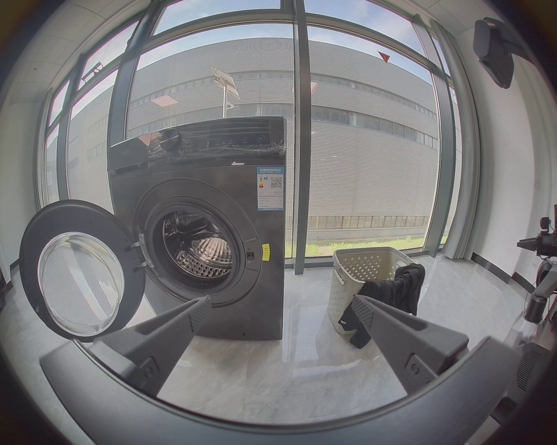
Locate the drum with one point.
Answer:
(197,243)

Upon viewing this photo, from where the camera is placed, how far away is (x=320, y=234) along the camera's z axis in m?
1.14

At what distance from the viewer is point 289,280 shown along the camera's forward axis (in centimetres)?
100.8

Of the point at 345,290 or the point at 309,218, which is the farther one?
the point at 309,218

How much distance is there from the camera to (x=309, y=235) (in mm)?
1135

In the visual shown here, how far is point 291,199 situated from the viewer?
1010 millimetres

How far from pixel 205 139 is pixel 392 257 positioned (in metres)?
0.96

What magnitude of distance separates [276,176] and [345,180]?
0.82 m

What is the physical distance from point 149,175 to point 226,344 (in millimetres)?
736

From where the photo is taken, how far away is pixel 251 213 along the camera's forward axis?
0.39m

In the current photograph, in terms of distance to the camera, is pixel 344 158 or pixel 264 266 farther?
pixel 344 158

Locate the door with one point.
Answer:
(80, 269)

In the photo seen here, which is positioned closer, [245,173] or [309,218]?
[245,173]

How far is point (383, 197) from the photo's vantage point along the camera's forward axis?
1.05 meters

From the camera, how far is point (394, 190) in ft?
3.41

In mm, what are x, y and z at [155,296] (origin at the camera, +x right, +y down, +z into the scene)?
(-507, 308, 478)

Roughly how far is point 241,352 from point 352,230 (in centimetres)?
110.2

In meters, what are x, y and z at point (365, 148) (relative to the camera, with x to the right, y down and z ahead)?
(0.627, -0.534, 0.924)

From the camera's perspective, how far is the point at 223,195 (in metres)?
0.38
